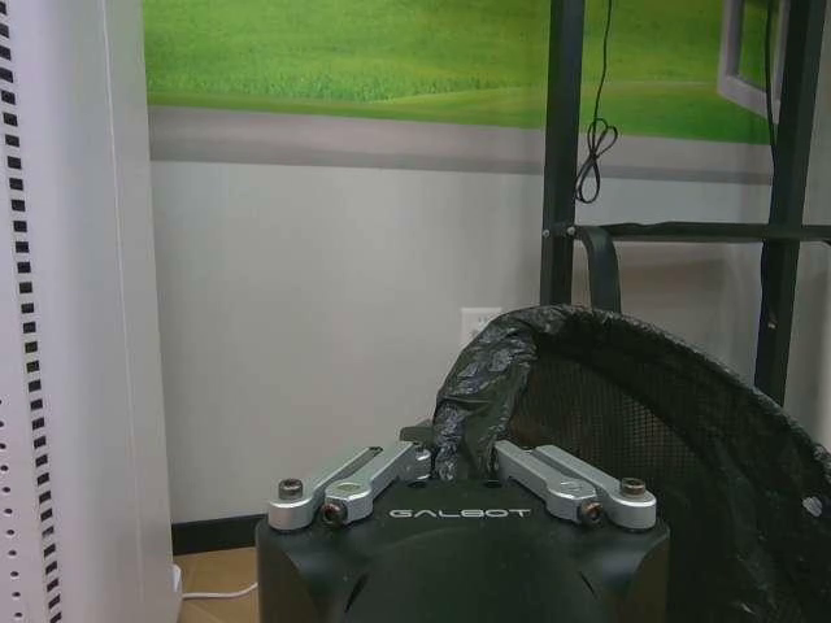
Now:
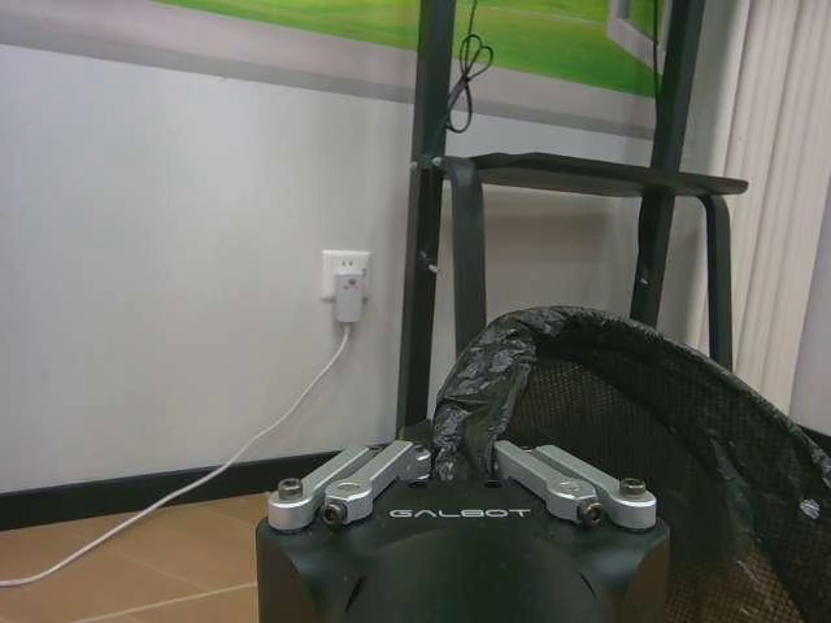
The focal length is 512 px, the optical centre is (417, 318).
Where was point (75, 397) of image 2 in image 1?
[265, 439]
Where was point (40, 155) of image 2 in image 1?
[246, 243]
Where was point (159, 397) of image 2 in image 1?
[328, 439]
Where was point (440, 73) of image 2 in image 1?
[568, 152]
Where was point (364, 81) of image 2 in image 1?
[496, 159]
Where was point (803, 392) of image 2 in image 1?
out of view
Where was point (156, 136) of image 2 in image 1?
[330, 221]
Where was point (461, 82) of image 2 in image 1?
[589, 160]
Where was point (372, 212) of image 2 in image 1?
[504, 272]
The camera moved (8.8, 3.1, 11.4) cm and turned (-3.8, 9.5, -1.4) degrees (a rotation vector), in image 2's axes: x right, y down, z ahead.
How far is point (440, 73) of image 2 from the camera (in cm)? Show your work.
Same point in image 1: (568, 152)
Lens distortion: small
Corrected for the turn = (568, 152) rotated by (3.8, -9.5, 1.4) degrees = (486, 123)
Parallax in y = 123 - 73 = 50 px
Pixels from centre = 123 - 318 = -195 px
Depth = (focal length * move down - pixels from centre * move ahead) / parallax = (512 * 3.1 - (-195) * 11.4) / 50 = (1587.2 - (-2223)) / 50 = 3810.2 / 50 = 76.2 cm
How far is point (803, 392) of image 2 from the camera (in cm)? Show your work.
Same point in image 1: out of view, so can't triangulate
Depth: about 123.1 cm
